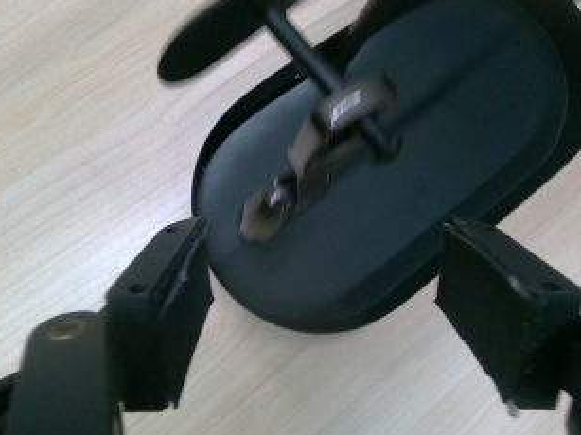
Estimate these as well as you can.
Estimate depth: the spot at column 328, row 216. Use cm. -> 26.5 cm.
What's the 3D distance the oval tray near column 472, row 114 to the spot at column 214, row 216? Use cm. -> 19.0 cm.
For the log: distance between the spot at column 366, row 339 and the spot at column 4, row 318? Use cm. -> 21.5 cm.
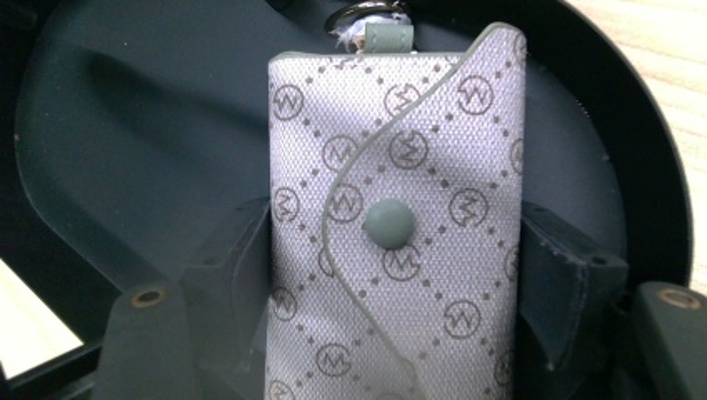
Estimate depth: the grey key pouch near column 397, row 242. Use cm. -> 7.6 cm.
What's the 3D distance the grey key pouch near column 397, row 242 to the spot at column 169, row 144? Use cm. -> 12.3 cm.
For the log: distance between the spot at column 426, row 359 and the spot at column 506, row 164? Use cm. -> 4.5 cm.
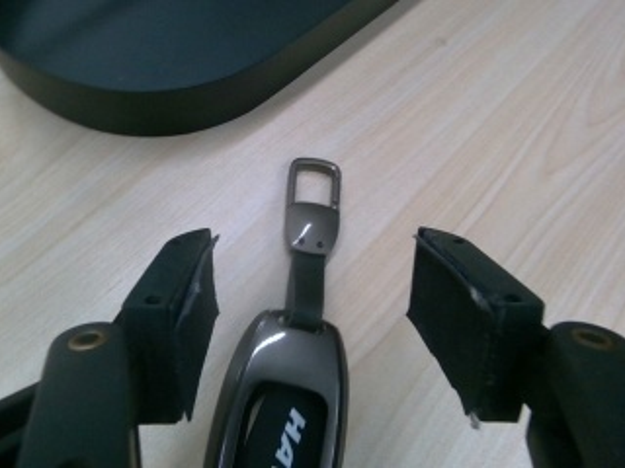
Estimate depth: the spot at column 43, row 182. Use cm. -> 15.2 cm.
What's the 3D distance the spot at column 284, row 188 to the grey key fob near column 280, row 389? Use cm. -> 7.9 cm.
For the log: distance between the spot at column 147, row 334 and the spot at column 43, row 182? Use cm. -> 11.8 cm.
